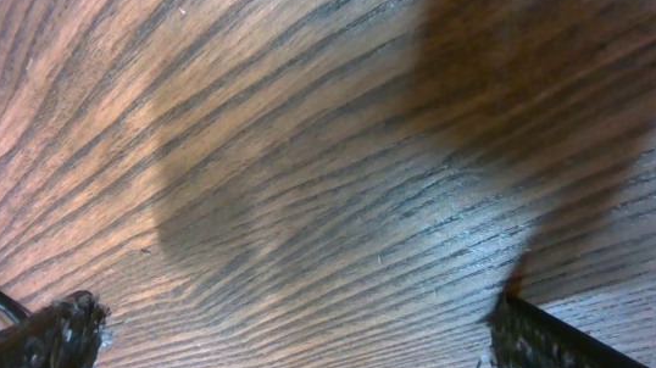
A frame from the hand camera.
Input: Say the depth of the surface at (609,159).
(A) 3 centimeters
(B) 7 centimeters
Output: B
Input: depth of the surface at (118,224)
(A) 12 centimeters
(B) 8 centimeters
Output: A
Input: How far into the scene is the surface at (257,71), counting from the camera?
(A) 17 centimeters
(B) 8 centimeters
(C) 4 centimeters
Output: B
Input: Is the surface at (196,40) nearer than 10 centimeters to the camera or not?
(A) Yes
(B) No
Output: A
